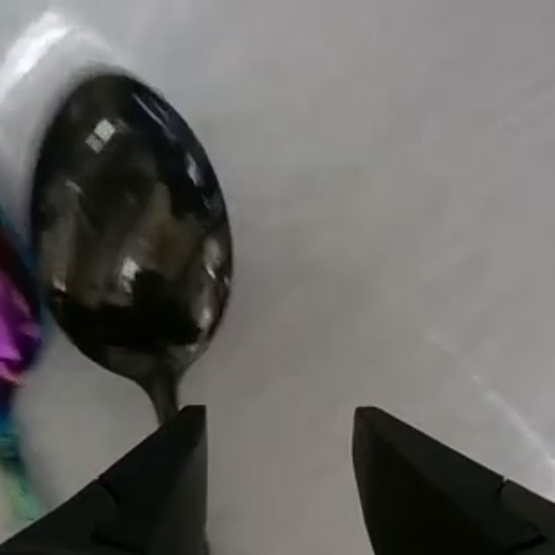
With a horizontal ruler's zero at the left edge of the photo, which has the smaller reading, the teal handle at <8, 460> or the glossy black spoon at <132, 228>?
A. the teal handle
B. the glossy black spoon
A
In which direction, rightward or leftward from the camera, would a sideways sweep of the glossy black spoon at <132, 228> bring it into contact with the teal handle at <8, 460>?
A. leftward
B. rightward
A
